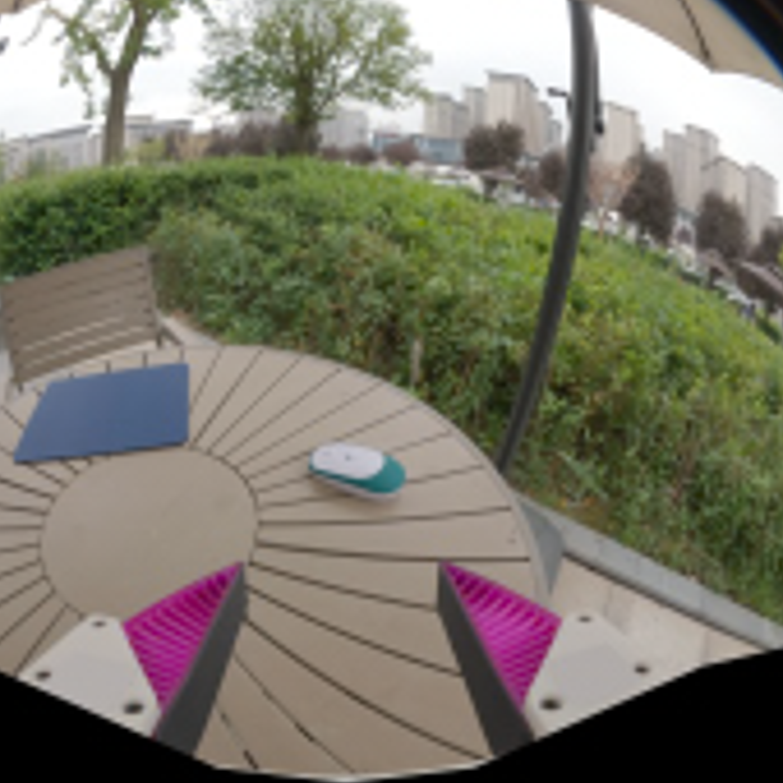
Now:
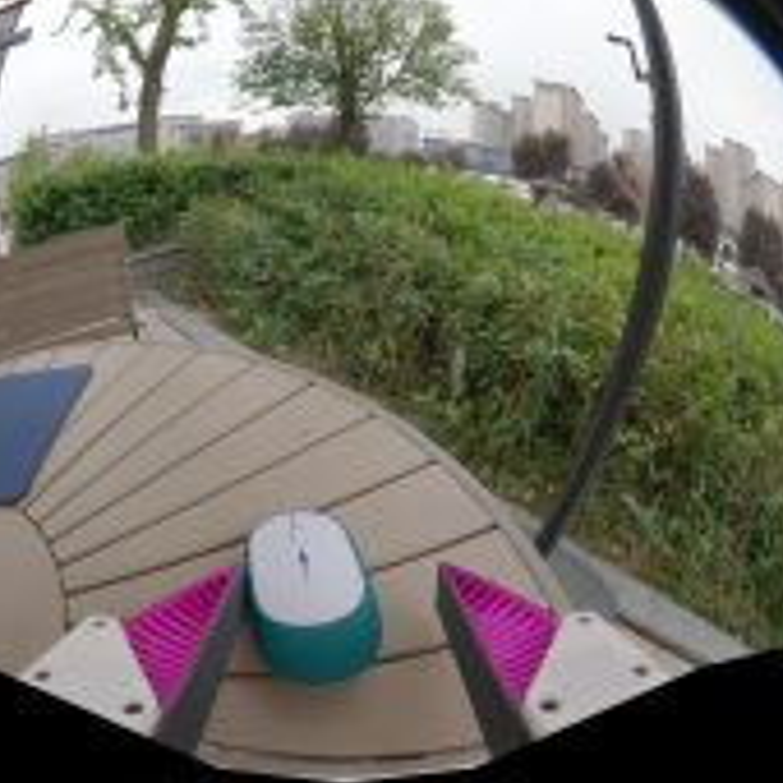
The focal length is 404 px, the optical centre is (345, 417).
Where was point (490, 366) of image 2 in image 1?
[443, 354]
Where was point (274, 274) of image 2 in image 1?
[247, 279]
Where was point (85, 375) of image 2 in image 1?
[185, 369]
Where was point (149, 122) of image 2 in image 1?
[116, 131]
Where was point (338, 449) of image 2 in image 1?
[365, 402]
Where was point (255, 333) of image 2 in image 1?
[233, 334]
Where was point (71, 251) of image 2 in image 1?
[100, 269]
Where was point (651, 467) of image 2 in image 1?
[587, 431]
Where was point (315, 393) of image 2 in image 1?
[344, 374]
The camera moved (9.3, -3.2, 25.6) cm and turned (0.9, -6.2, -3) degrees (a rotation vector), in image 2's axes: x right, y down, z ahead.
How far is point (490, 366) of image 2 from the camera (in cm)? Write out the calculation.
Match in image 1: (443, 354)
Lens distortion: small
With the camera's turn undone = (443, 354) rotated by (-0.9, 6.2, 3) degrees = (494, 365)
Parallax in x = 494 - 490 = 4 px, too small to triangulate
Depth ≈ 135.8 cm
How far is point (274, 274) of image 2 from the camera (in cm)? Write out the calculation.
Match in image 1: (247, 279)
Lens distortion: too large to triangulate
Depth ≈ 212.1 cm
